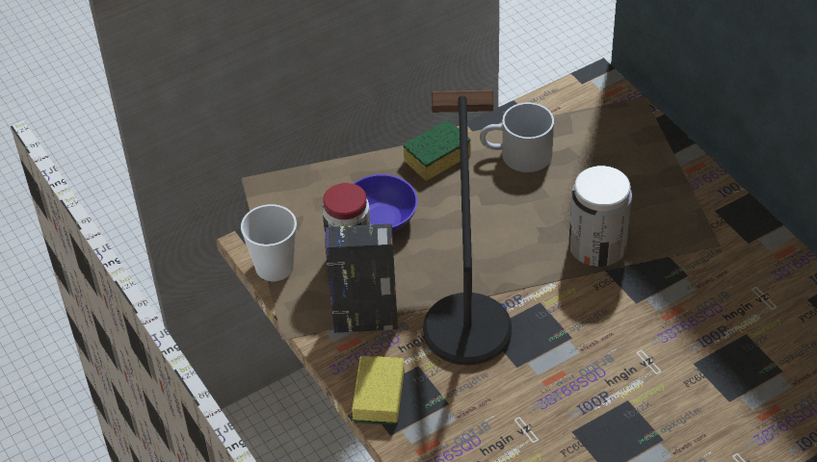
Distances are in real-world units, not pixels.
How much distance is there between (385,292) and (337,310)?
0.265 ft

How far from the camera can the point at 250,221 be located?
2.473 meters

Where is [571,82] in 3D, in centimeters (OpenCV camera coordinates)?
(27.9, -25.4, 277.8)

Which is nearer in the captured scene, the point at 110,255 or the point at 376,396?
the point at 110,255

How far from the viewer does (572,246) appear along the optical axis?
249.8 centimetres

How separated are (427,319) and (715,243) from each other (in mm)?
473

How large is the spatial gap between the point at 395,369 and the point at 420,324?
0.116 meters

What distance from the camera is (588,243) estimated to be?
2.461 metres

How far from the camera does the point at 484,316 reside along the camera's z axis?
7.938 feet

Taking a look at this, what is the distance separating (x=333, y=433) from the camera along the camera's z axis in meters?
3.398

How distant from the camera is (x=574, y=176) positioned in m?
2.629

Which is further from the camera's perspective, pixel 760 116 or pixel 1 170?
pixel 1 170

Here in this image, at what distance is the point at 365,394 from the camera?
7.599 feet

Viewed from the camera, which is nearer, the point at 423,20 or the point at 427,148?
the point at 427,148

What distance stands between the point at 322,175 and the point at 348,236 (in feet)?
1.201

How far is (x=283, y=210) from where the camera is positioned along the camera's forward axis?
8.110 ft

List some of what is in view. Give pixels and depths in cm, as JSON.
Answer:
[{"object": "box", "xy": [361, 277], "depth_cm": 233.7}]

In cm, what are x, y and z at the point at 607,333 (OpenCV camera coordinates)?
(29.5, 15.2, 241.5)
